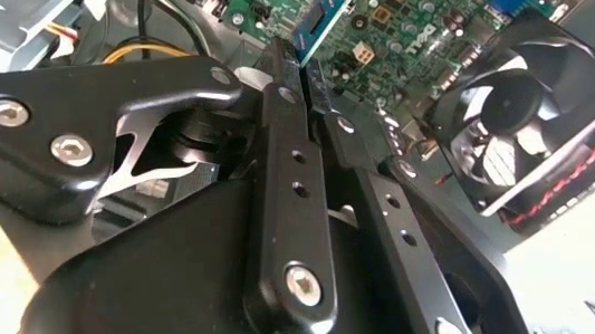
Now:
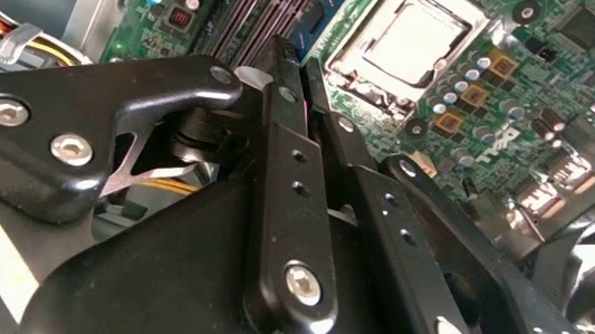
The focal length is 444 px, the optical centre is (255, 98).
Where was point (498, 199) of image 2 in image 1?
[424, 86]
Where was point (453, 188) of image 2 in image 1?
[390, 74]
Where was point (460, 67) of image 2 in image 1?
out of view
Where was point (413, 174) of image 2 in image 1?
on the gripper
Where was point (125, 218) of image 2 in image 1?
hidden
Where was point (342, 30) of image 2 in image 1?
out of view
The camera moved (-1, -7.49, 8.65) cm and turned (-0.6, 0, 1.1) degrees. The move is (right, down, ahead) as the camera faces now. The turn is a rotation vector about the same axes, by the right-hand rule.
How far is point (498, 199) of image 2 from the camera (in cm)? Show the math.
Match in image 1: (424, 86)
Lens distortion: small
Without the rotation = (424, 86) rotated by (0.6, 0, -1.1) degrees = (424, 78)
Parallax in y = 78 - 199 = -121 px
Pixels from centre = 78 - 98 = -20 px
Depth = (focal length * move down - pixels from centre * move ahead) / parallax = (444 * (-7.49) - (-20) * 8.65) / (-121) = (-3325.56 - (-173)) / (-121) = -3152.56 / (-121) = 26.1 cm
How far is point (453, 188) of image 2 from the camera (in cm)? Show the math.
Match in image 1: (390, 74)
Lens distortion: small
Without the rotation = (390, 74) rotated by (0.6, 0, -1.1) degrees = (390, 67)
Parallax in y = 67 - 188 = -121 px
Pixels from centre = 67 - 98 = -31 px
Depth = (focal length * move down - pixels from centre * move ahead) / parallax = (444 * (-7.49) - (-31) * 8.65) / (-121) = (-3325.56 - (-268.15)) / (-121) = -3057.41 / (-121) = 25.3 cm
